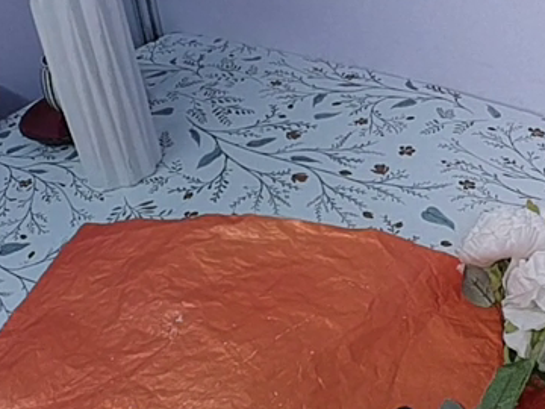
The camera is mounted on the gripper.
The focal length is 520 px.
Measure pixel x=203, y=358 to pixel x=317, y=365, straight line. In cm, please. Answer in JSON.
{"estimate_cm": 6.9}
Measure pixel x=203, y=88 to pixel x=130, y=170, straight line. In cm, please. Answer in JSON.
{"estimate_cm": 20.2}
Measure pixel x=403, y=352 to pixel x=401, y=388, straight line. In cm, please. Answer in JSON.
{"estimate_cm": 2.6}
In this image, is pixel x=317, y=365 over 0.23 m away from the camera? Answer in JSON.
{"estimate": true}
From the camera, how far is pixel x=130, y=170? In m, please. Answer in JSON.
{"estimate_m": 0.475}
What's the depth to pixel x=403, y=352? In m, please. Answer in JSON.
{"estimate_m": 0.306}
